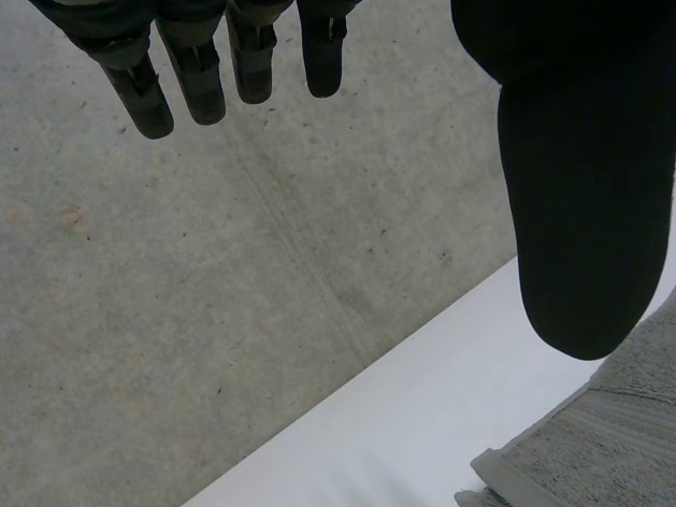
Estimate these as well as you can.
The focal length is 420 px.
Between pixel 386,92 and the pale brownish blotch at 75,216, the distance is 0.524 m.
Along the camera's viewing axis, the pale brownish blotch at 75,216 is 0.570 m out.
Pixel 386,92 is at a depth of 0.734 m.
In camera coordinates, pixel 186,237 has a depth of 0.610 m.
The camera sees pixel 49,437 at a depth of 0.533 m.
